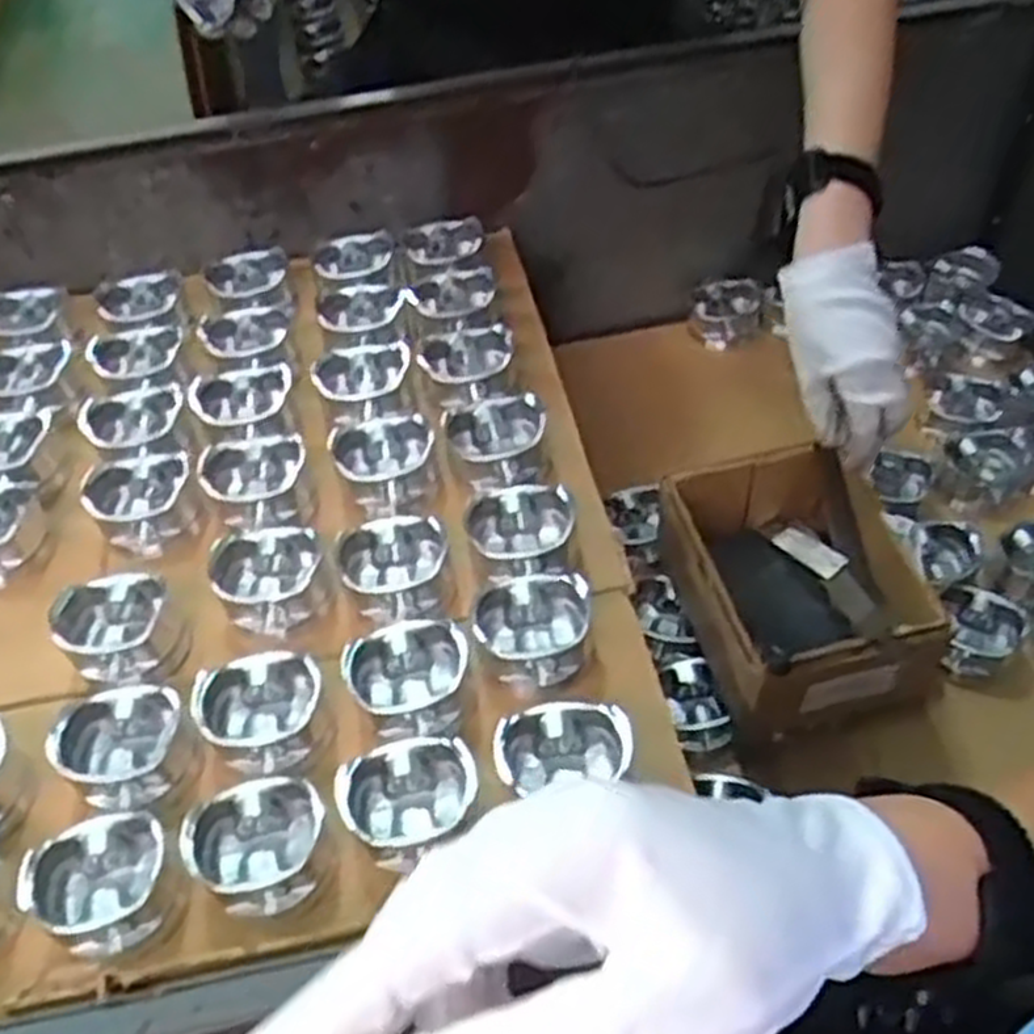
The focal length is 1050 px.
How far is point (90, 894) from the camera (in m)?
0.568
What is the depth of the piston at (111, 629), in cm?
70.7
